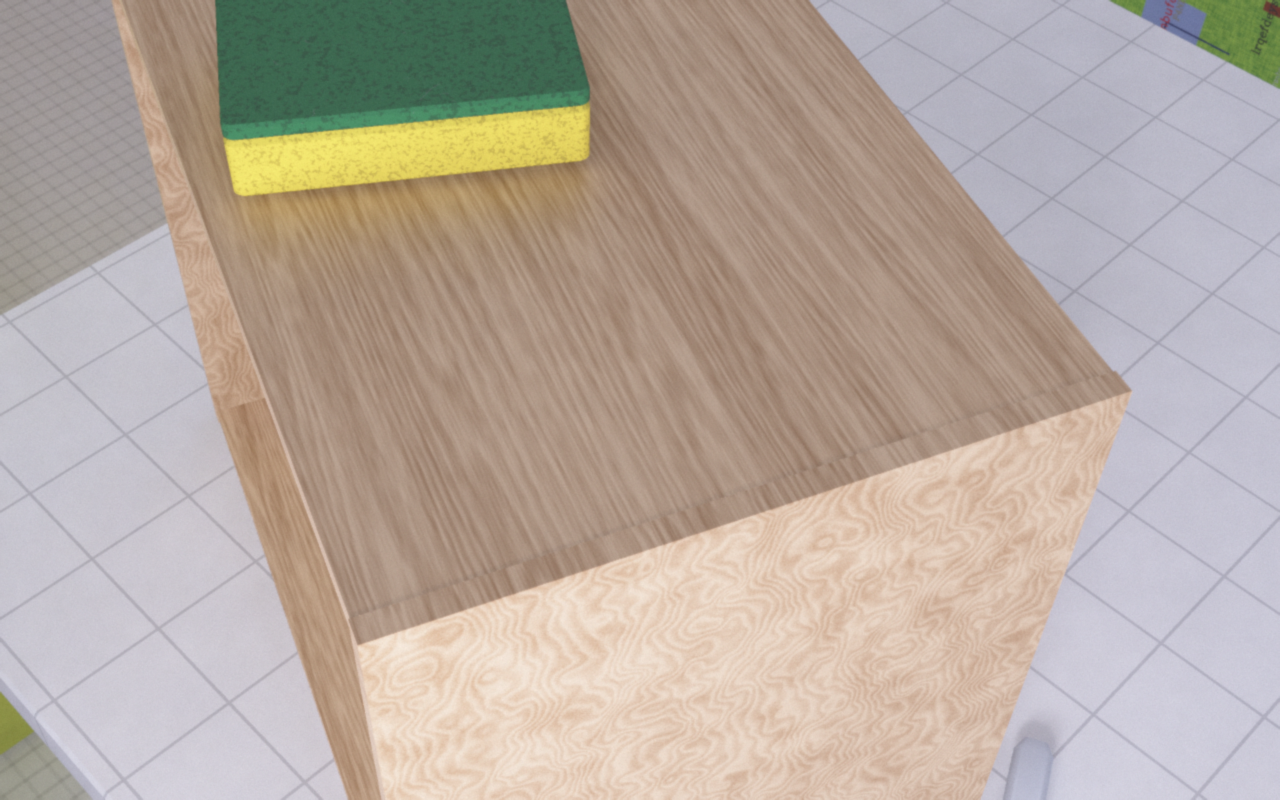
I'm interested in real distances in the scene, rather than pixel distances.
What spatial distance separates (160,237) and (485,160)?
0.433 meters

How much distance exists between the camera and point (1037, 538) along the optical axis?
51.7 centimetres

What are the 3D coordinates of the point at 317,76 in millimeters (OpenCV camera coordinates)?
(-100, -100, 515)

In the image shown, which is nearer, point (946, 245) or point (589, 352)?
point (589, 352)

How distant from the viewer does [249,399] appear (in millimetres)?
815

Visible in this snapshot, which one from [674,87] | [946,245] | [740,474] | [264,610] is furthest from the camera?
[264,610]

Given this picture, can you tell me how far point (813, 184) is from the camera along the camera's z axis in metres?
0.532

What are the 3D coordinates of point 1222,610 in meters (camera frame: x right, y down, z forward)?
(0.266, 0.096, 0.759)

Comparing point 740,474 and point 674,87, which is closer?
point 740,474

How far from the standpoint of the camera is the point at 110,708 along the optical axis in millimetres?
711

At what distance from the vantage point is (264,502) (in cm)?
77.5

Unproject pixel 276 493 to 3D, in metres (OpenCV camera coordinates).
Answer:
(-0.170, 0.044, 0.779)

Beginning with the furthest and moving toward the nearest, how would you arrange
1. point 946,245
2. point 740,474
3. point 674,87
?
1. point 674,87
2. point 946,245
3. point 740,474

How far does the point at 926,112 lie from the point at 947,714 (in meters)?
0.499

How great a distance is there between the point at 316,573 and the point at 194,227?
0.534 ft

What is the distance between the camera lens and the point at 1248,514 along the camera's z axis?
797mm

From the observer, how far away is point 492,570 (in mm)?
429

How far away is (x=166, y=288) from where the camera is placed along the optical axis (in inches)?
34.57

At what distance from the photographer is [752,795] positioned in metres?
0.569

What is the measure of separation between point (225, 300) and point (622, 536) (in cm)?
38.4

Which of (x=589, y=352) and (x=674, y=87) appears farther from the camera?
(x=674, y=87)

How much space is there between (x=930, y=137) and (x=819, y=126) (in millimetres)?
445
